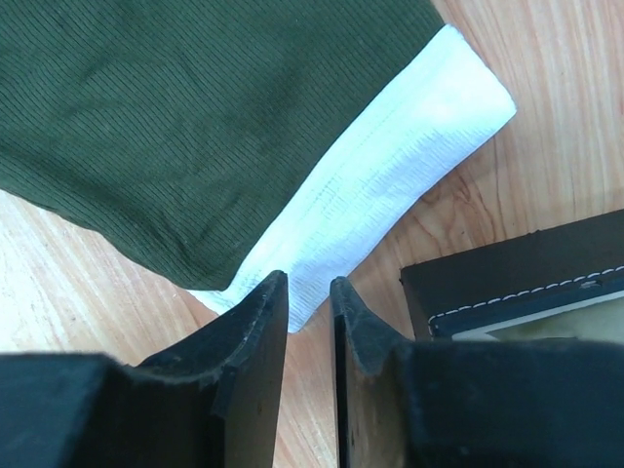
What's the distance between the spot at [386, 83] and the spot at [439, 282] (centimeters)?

7.5 centimeters.

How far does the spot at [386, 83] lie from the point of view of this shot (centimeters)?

14.9 centimeters.

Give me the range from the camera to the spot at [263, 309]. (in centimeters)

10.8 centimeters.

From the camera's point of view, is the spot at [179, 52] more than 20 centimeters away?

Nope.

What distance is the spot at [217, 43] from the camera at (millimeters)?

145 millimeters.

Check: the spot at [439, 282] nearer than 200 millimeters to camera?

Yep.

